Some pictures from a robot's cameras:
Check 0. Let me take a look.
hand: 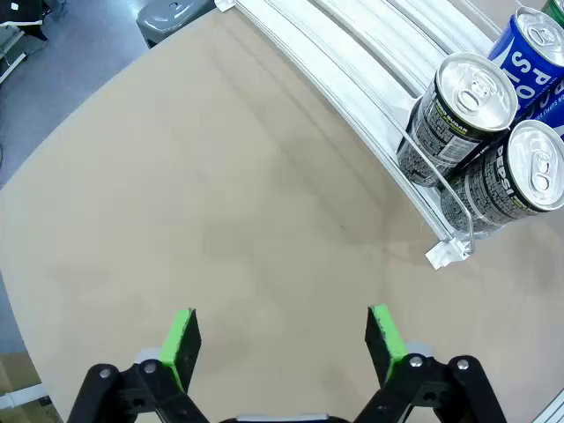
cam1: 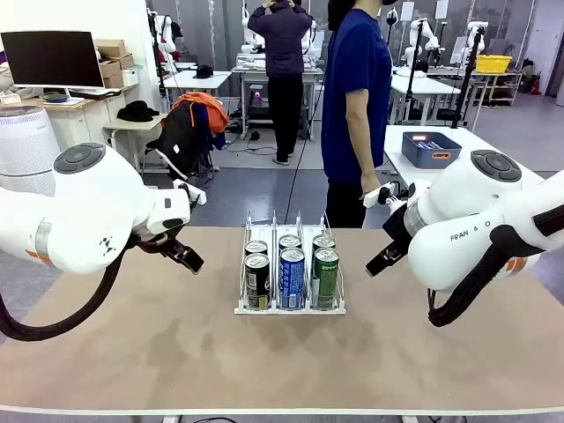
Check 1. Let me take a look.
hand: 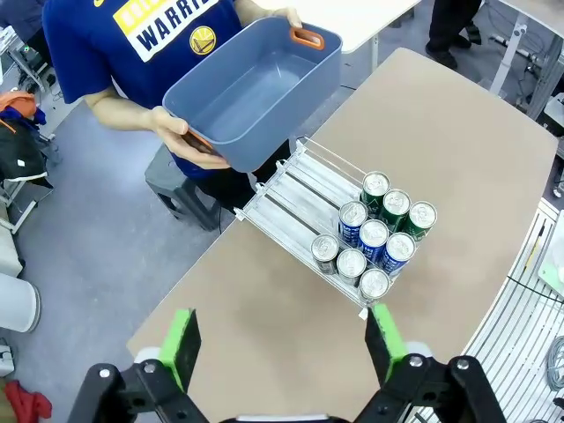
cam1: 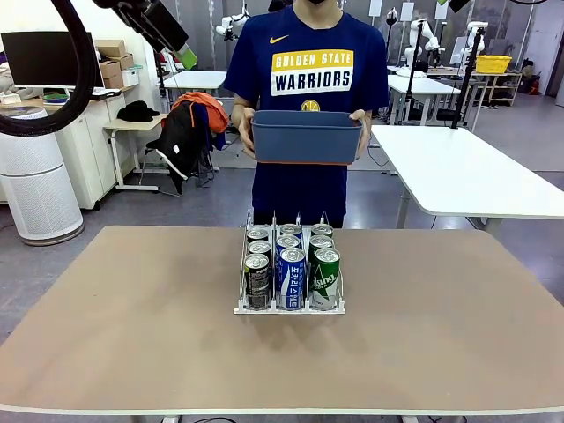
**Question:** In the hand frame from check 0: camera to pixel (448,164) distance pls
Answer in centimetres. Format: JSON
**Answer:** {"estimate_cm": 19.2}

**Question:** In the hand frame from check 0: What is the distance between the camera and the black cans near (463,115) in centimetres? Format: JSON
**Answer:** {"estimate_cm": 14.1}

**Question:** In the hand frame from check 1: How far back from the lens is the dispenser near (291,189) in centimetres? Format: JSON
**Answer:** {"estimate_cm": 75.3}

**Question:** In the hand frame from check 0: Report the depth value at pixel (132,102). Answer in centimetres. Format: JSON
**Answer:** {"estimate_cm": 31.4}

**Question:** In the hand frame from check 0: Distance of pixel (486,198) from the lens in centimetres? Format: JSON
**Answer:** {"estimate_cm": 16.5}

